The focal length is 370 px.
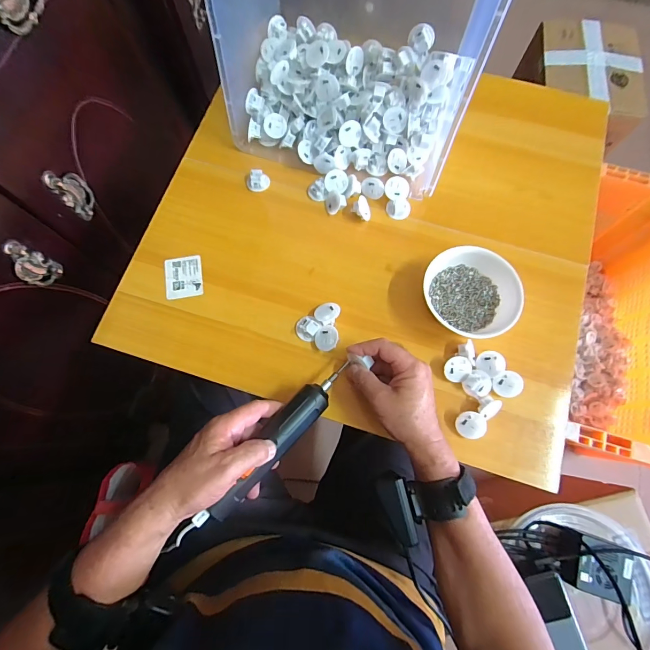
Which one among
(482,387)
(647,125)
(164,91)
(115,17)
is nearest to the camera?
(482,387)

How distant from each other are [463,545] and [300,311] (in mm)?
316

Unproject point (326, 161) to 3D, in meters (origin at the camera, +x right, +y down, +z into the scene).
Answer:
(0.003, -0.228, 0.511)

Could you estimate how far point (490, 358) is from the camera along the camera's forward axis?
17.66 inches

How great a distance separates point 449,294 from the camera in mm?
478

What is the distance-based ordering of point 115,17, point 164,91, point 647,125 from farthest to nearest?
point 647,125 > point 164,91 > point 115,17

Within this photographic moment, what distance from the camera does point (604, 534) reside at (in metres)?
0.562

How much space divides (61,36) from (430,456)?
2.087 feet

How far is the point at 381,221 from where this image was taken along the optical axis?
518mm

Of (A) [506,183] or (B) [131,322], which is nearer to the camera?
(B) [131,322]

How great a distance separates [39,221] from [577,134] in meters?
0.739

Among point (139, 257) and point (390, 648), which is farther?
point (139, 257)

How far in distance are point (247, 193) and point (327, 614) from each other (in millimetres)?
503

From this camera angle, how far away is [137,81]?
557 mm

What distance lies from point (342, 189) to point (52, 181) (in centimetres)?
37.3

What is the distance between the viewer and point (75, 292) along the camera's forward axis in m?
0.537

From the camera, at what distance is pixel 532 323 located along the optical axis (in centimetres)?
47.8

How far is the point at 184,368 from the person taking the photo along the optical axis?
457 mm

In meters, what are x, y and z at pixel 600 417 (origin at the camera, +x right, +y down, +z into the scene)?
(0.603, 0.202, 0.804)

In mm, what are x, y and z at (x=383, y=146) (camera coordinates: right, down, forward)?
(83, -252, 519)

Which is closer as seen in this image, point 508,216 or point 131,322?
point 131,322

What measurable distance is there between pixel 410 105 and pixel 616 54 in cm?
69.0

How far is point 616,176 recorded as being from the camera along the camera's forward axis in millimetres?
747
